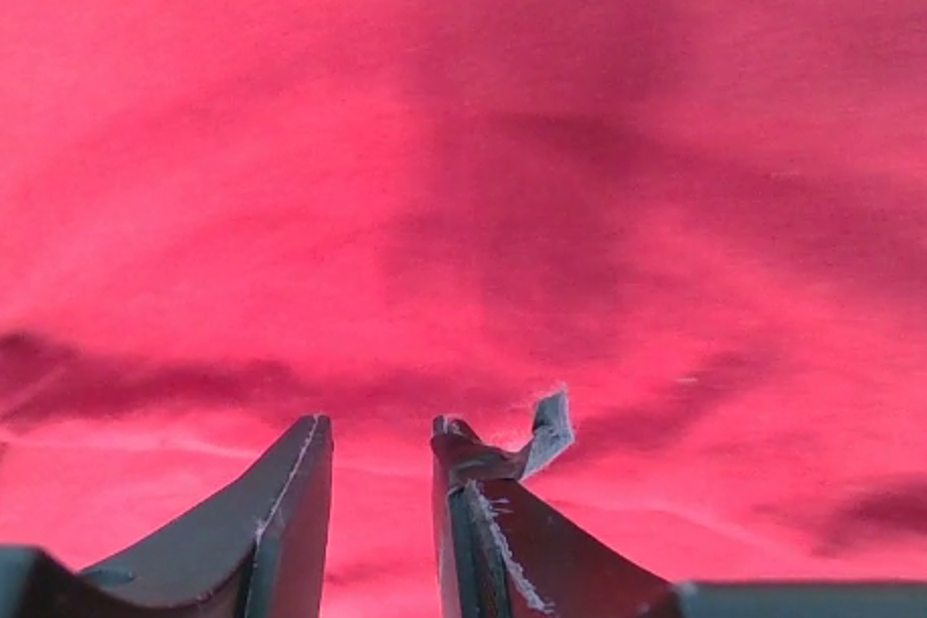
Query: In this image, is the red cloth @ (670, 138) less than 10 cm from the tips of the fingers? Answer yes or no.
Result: Yes
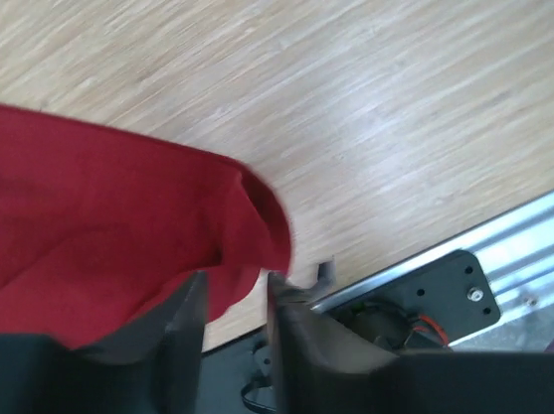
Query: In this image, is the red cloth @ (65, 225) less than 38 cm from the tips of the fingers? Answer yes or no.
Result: Yes
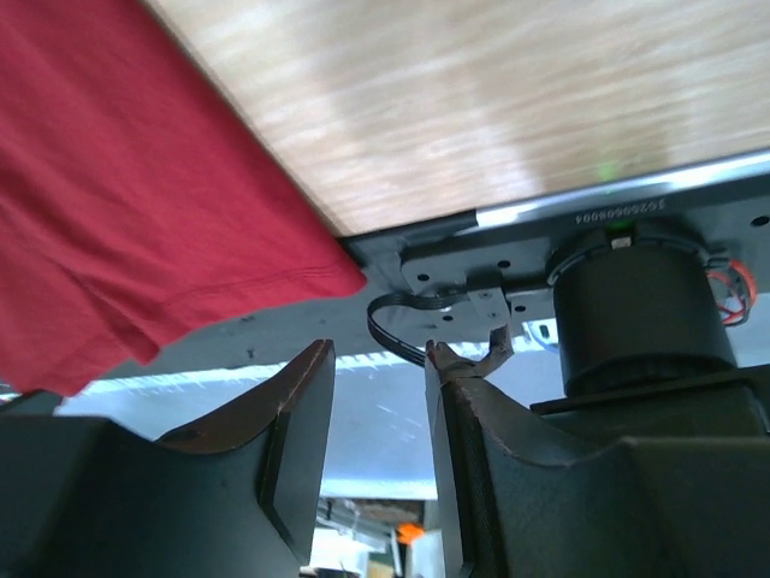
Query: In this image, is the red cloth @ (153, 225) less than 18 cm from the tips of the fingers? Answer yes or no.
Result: Yes
